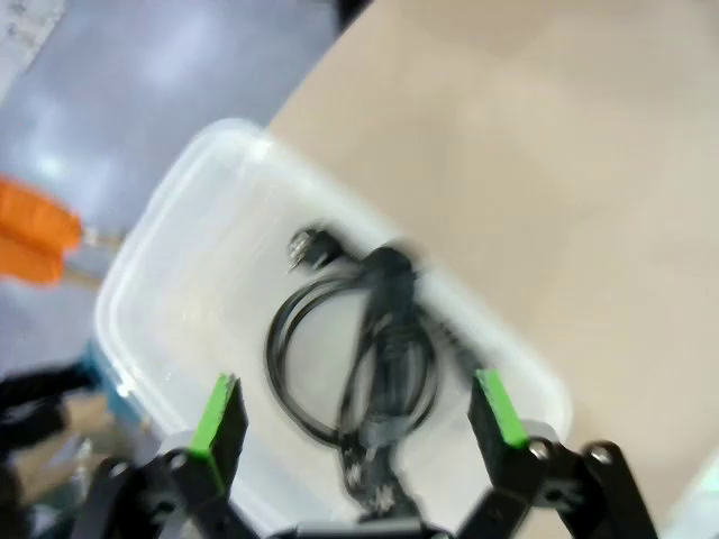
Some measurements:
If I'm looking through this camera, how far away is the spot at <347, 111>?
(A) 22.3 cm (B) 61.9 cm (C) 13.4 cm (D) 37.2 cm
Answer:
(D) 37.2 cm
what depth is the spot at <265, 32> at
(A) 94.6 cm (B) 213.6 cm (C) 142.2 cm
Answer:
(C) 142.2 cm
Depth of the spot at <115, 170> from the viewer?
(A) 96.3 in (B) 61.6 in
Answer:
(B) 61.6 in
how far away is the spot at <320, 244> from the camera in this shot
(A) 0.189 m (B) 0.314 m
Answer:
(B) 0.314 m
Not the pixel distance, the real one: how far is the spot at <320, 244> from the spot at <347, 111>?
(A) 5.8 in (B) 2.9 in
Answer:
(A) 5.8 in
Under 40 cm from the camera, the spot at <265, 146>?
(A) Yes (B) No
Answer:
(A) Yes
